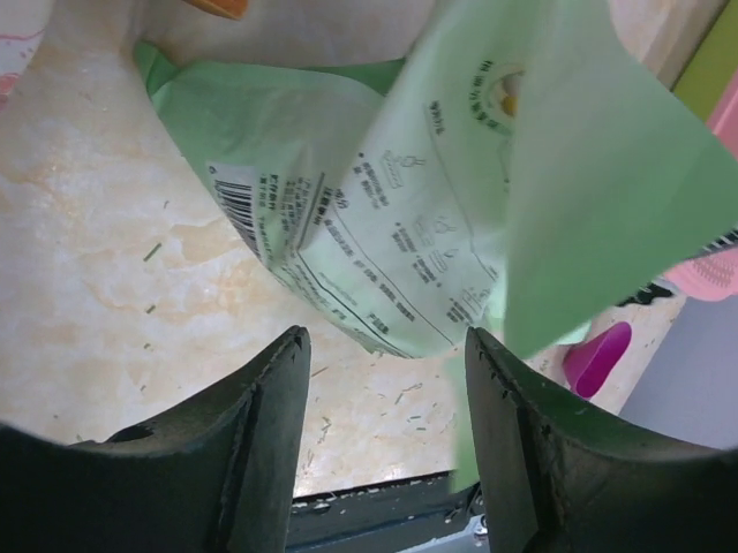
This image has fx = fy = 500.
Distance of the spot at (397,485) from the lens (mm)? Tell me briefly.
The spot at (397,485) appears at a camera distance of 567 mm.
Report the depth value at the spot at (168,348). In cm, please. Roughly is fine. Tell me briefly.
The distance from the camera to the spot at (168,348) is 34 cm.
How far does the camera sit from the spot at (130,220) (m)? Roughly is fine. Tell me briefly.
The spot at (130,220) has a depth from the camera of 0.29 m.
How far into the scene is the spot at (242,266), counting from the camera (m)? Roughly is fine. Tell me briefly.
Looking through the camera, the spot at (242,266) is about 0.34 m away.
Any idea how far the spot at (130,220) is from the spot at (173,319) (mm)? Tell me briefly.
A string stretched from the spot at (130,220) to the spot at (173,319) would measure 74 mm.
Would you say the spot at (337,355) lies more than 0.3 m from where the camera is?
yep
